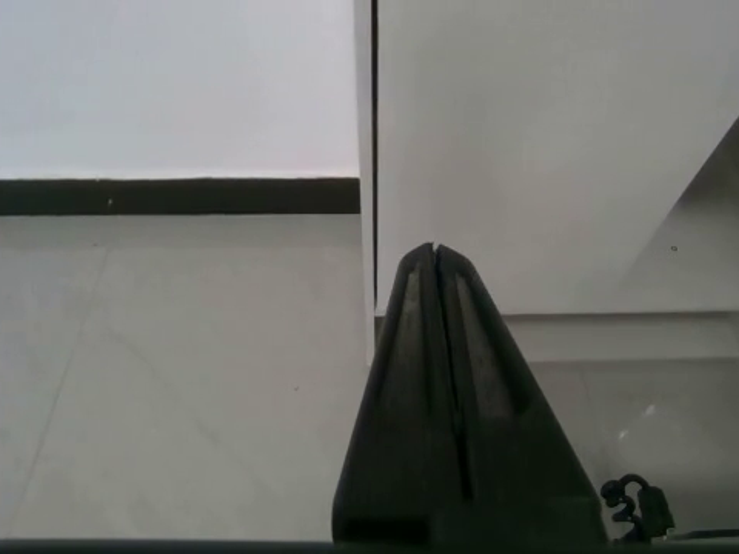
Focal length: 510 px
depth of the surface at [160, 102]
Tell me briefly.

In this image, the depth of the surface at [160, 102] is roughly 22.6 inches.

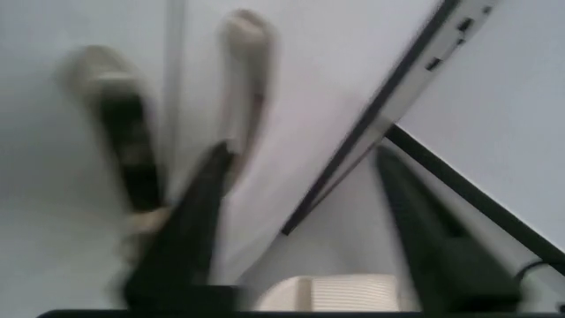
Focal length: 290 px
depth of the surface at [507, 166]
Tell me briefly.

In this image, the depth of the surface at [507, 166] is roughly 35.3 inches.

